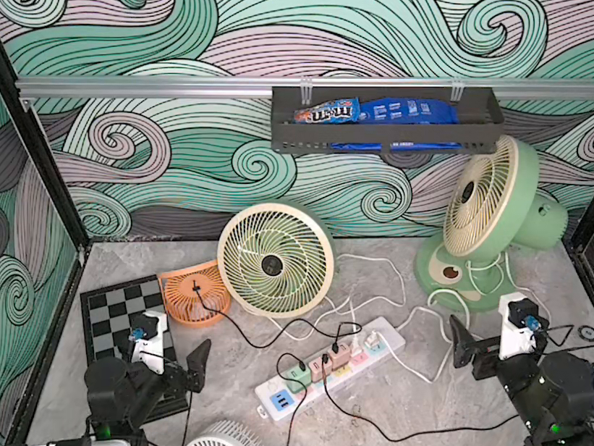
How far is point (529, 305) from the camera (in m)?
0.70
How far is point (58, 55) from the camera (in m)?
0.94
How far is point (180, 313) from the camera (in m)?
1.04
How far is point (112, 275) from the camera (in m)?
1.17
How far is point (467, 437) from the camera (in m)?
0.92
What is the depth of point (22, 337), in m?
1.04
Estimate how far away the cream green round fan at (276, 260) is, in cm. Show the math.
Real span ≈ 23.0 cm
Opposite edges: (276, 203), (276, 318)
Apparent span = 318 - 203 = 115 px
Focal length ≈ 530 px
Depth = focal length × real span / apparent span = 530 × 23.0 / 115 = 106.0 cm
